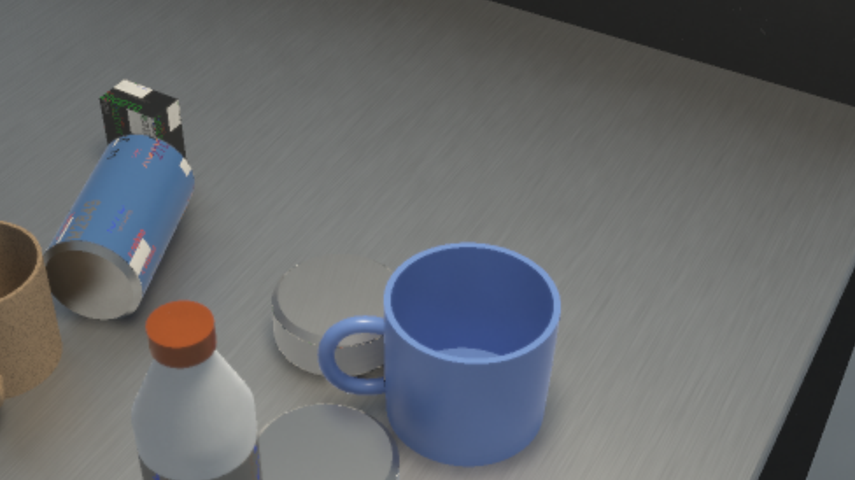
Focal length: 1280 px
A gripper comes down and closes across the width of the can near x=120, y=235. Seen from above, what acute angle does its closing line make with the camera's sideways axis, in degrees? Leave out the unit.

8

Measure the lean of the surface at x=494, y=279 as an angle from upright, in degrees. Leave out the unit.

1

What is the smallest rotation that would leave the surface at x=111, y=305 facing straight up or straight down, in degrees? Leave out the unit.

90

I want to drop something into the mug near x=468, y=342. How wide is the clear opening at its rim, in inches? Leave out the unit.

3.6

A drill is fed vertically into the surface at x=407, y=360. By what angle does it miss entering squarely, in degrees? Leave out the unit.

89

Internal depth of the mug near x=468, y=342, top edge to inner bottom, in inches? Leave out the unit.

3.3

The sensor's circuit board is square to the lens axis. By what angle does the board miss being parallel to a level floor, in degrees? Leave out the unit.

50

